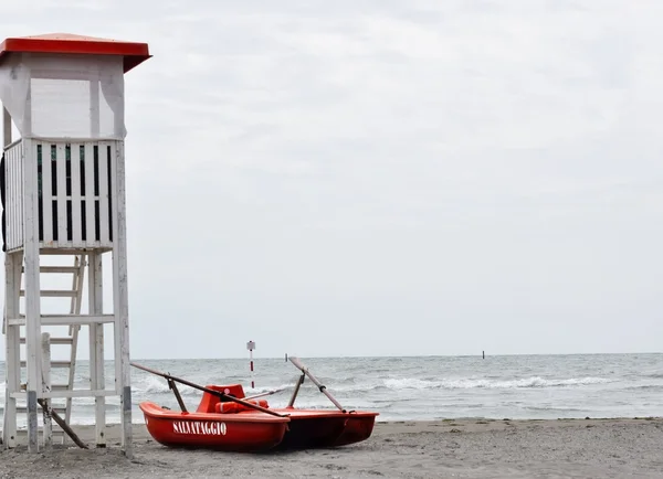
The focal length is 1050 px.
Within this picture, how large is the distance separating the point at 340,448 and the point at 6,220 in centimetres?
509

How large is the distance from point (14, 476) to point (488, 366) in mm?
53599

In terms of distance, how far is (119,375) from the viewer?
1116 centimetres

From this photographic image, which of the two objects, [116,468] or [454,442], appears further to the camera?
[454,442]

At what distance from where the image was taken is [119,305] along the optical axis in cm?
1113

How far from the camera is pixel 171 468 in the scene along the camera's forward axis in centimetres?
1110

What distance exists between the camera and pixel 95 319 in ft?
36.7

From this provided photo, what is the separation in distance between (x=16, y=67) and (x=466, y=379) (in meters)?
36.5

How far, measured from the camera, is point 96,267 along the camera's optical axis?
12.1m

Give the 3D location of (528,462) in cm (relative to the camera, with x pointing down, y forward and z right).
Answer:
(250, 1167, 220)

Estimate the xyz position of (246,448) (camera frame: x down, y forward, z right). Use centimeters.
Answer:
(258, 1288, -104)

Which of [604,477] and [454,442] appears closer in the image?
[604,477]

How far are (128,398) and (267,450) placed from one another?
241 cm

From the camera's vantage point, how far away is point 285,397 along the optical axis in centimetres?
3212

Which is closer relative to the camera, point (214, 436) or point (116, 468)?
point (116, 468)

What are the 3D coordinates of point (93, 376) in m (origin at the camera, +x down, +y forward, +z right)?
(1.59, 12.09, -2.75)

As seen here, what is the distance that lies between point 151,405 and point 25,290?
4.53 meters

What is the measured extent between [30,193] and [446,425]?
10756 mm

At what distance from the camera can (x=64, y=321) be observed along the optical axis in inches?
435

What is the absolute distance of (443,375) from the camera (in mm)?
50375

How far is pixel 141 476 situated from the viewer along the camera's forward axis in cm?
1031
